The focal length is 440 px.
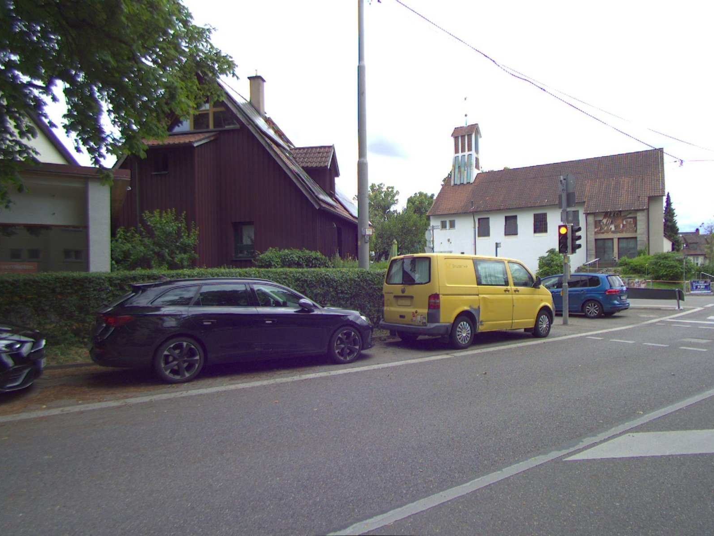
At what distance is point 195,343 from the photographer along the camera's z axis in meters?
6.40

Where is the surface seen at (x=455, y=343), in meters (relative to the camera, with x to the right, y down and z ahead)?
(2.06, 1.51, 9.09)

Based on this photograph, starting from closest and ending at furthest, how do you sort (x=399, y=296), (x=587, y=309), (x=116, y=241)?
(x=399, y=296), (x=116, y=241), (x=587, y=309)

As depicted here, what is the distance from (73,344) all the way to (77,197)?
637 cm

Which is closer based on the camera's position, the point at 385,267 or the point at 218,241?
the point at 385,267

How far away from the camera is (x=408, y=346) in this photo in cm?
911

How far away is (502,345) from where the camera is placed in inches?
354

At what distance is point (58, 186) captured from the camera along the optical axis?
12320 mm

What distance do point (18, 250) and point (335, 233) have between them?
11521 millimetres

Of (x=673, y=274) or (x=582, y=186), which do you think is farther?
(x=582, y=186)

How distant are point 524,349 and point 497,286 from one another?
1726 mm

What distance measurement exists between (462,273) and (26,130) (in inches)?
339

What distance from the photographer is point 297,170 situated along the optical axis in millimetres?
15957

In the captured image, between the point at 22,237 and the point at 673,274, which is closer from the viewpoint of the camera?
the point at 22,237

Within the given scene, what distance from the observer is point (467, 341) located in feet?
31.1

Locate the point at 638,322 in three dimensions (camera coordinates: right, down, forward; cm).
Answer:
(856, 159, 1306)

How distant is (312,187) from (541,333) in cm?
1183

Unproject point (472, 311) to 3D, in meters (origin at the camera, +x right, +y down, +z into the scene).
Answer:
(2.48, 0.89, 9.35)

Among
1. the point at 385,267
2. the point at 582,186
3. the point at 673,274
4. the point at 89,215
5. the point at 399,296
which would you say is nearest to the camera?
the point at 399,296

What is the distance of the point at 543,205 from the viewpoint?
4863 cm

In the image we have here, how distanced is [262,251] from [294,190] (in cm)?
273

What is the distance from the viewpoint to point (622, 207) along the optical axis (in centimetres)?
4292

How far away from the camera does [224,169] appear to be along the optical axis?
55.1 ft
